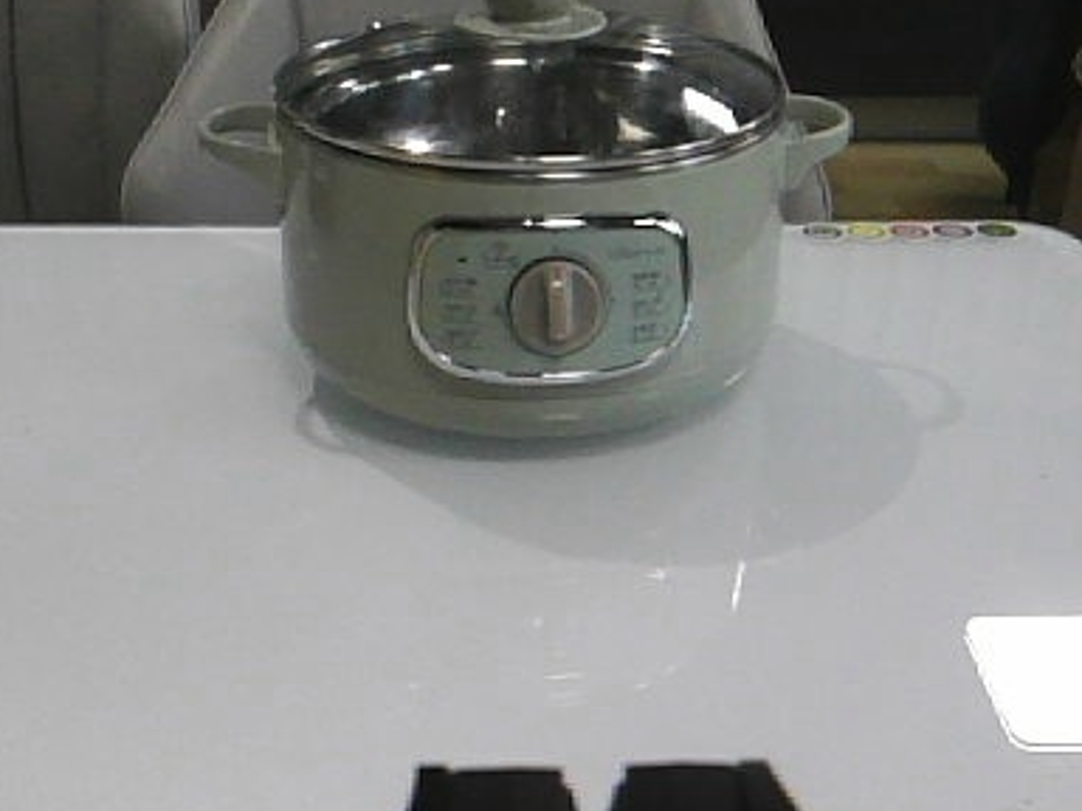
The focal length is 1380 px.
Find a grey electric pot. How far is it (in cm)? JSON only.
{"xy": [528, 190], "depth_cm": 56.3}
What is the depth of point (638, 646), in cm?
52.2
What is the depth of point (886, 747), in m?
0.480
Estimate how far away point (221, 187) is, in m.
0.947
